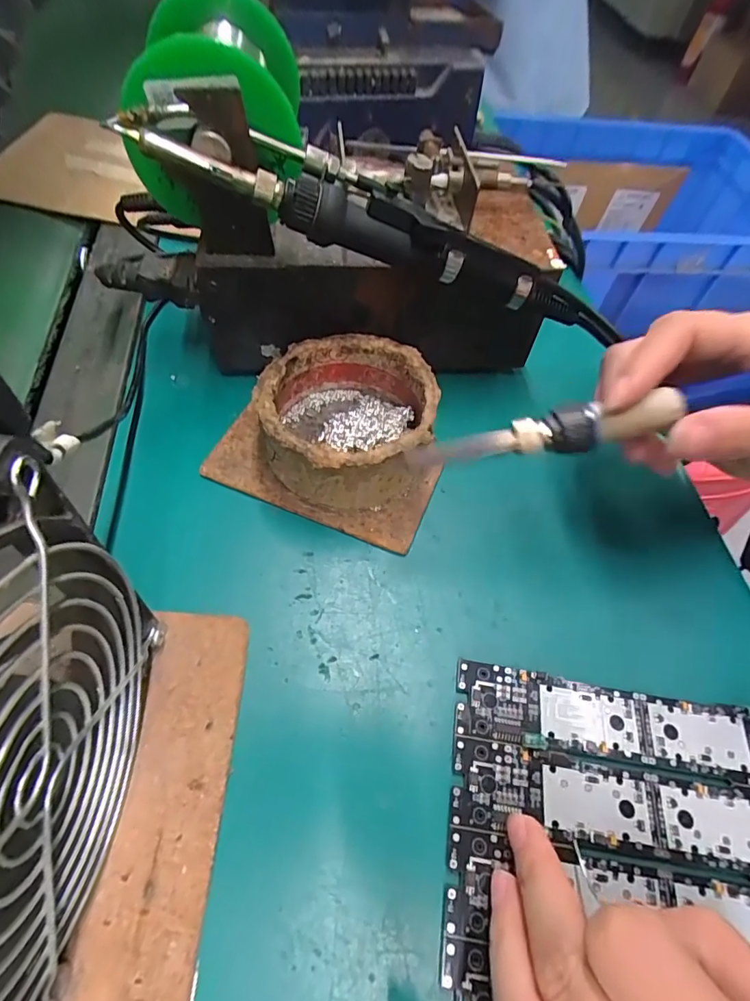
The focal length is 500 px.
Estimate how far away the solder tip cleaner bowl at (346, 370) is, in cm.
24.4
